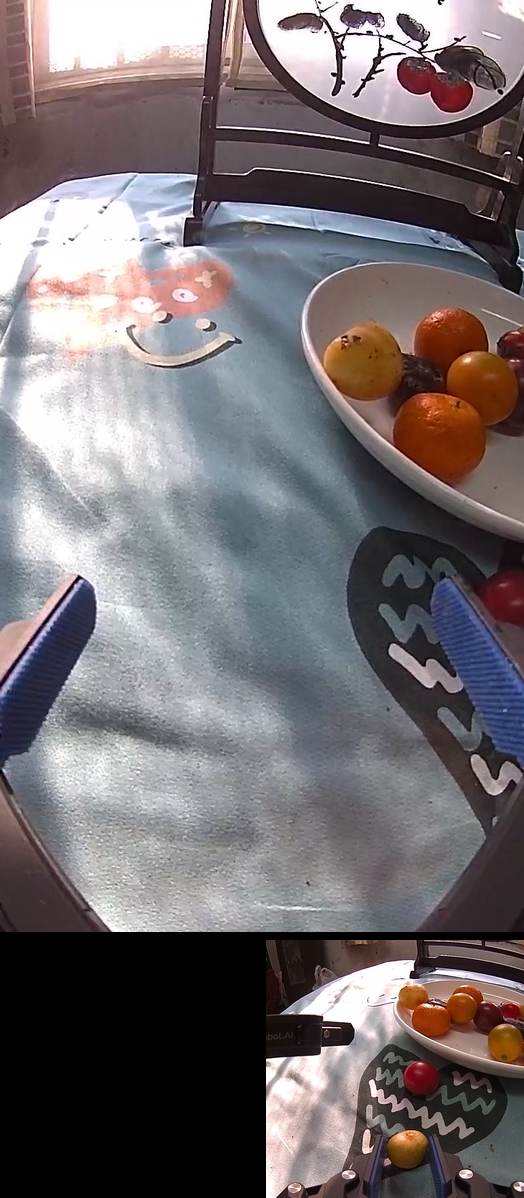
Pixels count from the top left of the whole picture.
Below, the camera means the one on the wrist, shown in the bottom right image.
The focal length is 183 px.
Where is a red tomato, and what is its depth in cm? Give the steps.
Pixel: (421, 1077)
Opposite edges: (403, 1078), (439, 1078)
Size in pixels = 439 - 403 = 36 px
Real size ~ 3.1 cm
Distance = focal length * real size / size in pixels = 183 * 3.1 / 36 = 15.8 cm
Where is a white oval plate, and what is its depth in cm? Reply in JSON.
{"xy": [457, 1043], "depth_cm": 19.7}
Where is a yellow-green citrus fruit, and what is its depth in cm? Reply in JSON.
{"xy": [407, 1149], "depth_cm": 11.1}
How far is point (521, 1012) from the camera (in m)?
0.224
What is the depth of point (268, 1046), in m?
0.062
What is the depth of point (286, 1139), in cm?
14.3
